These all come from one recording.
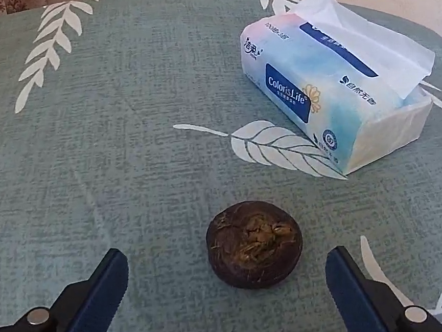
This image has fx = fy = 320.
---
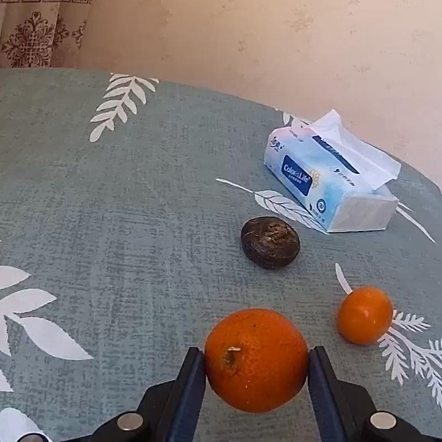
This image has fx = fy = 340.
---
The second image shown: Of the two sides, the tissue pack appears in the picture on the right.
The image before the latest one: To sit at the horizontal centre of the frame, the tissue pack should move left.
